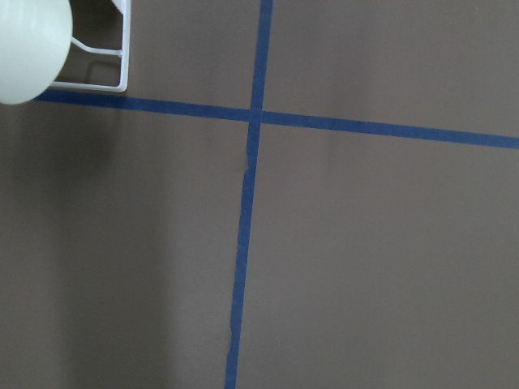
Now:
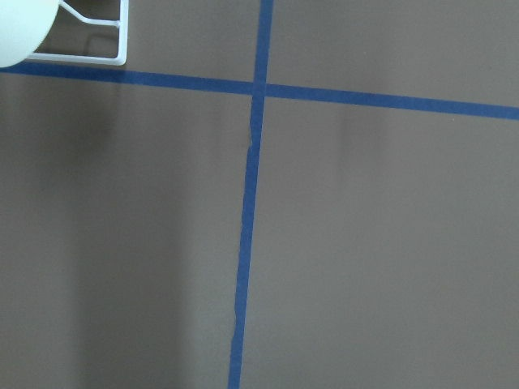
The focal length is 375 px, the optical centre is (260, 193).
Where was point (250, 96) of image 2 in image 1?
[247, 123]
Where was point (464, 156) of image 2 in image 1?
[447, 180]
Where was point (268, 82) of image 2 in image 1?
[264, 109]
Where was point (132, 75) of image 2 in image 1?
[132, 102]
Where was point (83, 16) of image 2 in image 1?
[85, 45]
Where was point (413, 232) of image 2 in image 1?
[400, 252]
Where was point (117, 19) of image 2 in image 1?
[120, 48]
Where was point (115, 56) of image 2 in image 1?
[117, 84]
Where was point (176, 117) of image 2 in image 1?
[175, 142]
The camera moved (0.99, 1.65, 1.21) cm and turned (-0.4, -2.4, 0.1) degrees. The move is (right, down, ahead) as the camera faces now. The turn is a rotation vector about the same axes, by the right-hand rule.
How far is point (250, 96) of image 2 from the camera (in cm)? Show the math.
Same point in image 1: (247, 123)
Lens distortion: small
Corrected for the turn = (247, 123) rotated by (0.4, 2.4, -0.1) degrees = (263, 120)
Shift in y = 120 - 96 = 24 px
Pixels from centre = 120 - 193 = -73 px
Depth = (focal length · move down - pixels from centre · move ahead) / shift = (375 · 1.65 - (-73) · 1.21) / 24 = (618.75 - (-88.33)) / 24 = 707.08 / 24 = 29.5 cm
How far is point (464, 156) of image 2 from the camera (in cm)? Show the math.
Same point in image 1: (447, 180)
Lens distortion: small
Corrected for the turn = (447, 180) rotated by (0.4, 2.4, -0.1) degrees = (467, 177)
Shift in y = 177 - 156 = 21 px
Pixels from centre = 177 - 193 = -16 px
Depth = (focal length · move down - pixels from centre · move ahead) / shift = (375 · 1.65 - (-16) · 1.21) / 21 = (618.75 - (-19.36)) / 21 = 638.11 / 21 = 30.4 cm
